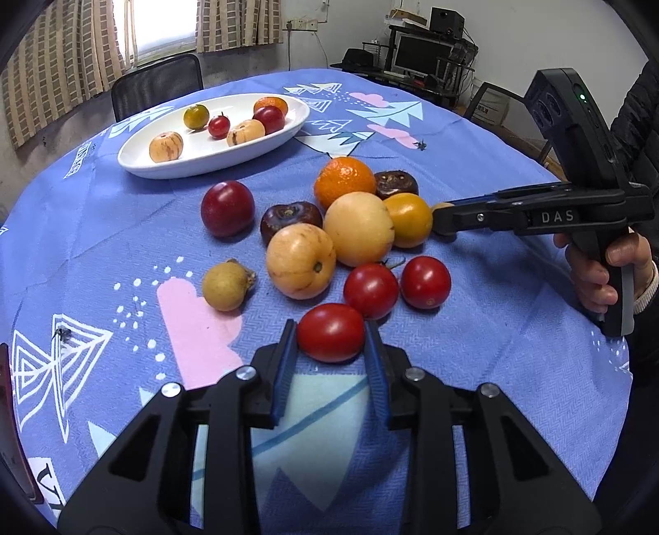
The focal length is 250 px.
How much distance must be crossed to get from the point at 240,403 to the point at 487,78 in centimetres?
185.1

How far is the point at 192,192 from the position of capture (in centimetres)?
20.4

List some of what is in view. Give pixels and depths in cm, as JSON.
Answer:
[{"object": "small tan longan", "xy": [225, 287], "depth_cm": 12.5}, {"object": "dark red plum", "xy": [227, 208], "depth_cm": 15.7}, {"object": "white oval dish", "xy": [136, 158], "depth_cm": 23.4}]

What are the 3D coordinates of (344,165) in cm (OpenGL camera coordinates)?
(1.1, 6.8, -17.1)

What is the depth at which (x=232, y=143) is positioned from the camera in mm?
224

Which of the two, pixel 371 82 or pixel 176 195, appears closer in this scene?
pixel 176 195

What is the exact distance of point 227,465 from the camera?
0.128 ft

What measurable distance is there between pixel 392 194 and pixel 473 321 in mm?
111

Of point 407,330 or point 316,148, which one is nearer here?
point 407,330

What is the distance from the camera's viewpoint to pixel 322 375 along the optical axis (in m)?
0.11

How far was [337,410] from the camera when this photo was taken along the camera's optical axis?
0.331 ft

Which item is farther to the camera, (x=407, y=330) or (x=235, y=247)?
(x=235, y=247)

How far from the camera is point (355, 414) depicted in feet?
0.33

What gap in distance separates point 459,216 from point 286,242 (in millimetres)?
115

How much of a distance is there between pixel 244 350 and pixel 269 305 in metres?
0.03

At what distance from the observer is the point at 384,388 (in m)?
0.07

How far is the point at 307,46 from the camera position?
115.5 centimetres

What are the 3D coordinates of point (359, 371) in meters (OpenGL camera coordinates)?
(0.015, -0.055, -0.116)
